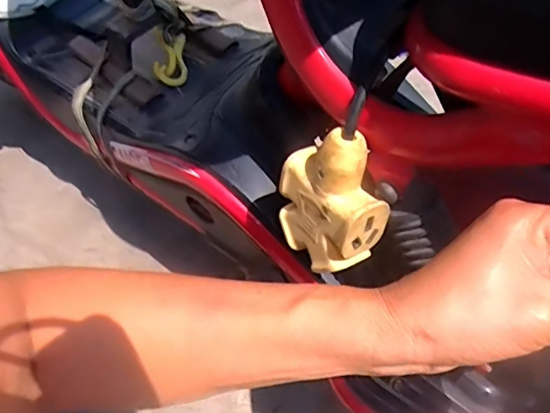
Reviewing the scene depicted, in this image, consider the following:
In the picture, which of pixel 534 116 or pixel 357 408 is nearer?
pixel 534 116

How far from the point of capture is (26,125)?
1.141 m

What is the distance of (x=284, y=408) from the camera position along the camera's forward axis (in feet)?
2.216

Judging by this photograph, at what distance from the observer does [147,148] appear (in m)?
0.583

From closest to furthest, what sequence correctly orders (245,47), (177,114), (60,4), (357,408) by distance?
(357,408)
(177,114)
(245,47)
(60,4)

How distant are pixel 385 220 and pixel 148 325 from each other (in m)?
0.186

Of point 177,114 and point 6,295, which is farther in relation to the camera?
point 177,114

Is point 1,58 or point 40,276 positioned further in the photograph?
point 1,58

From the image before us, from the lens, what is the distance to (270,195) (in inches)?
19.60

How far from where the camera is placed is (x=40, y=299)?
28.4cm

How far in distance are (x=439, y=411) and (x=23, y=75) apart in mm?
756

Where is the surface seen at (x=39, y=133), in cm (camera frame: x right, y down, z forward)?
(-51.3, -15.8, 112.7)

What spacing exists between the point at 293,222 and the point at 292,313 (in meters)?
0.158

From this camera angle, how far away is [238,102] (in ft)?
1.815

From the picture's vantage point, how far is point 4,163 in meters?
1.042

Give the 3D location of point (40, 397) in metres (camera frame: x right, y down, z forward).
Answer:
(-0.129, 0.105, 0.284)

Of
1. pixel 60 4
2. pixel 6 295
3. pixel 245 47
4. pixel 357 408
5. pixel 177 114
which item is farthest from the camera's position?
pixel 60 4

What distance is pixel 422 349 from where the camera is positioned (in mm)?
246

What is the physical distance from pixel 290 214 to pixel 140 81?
0.343 metres

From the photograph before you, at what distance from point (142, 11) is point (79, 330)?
47.3cm

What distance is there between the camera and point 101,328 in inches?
10.60

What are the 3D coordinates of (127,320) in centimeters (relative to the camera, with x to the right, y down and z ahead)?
(-8.0, 6.2, 28.1)

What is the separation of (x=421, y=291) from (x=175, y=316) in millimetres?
129
